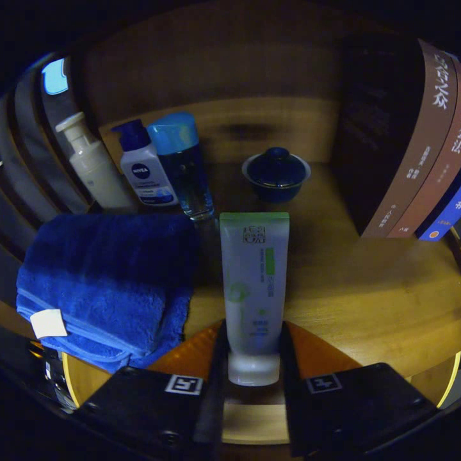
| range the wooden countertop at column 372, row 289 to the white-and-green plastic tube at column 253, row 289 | 13.9 centimeters |
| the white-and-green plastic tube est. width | 3.3 centimeters |
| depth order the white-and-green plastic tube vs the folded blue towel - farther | the folded blue towel |
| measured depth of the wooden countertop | 17.7 centimeters |
